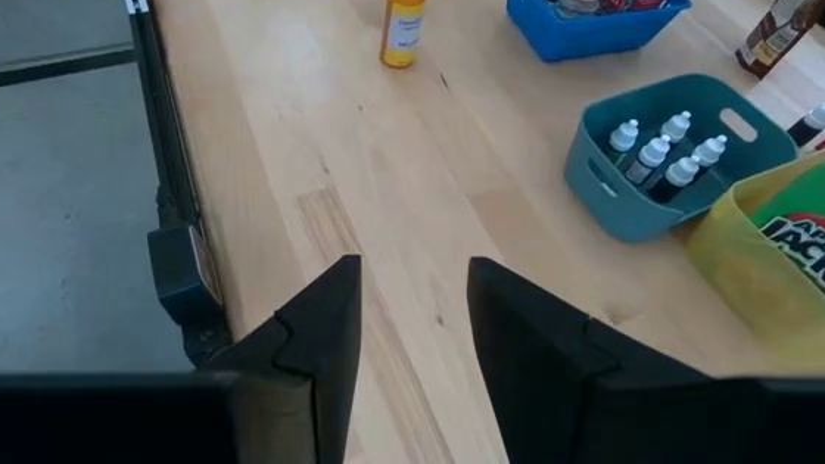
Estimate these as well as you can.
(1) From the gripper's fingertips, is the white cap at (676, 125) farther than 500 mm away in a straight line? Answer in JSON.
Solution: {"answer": false}
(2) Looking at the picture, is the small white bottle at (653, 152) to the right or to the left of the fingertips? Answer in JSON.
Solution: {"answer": "right"}
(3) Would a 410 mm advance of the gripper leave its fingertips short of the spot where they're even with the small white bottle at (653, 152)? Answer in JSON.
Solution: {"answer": false}
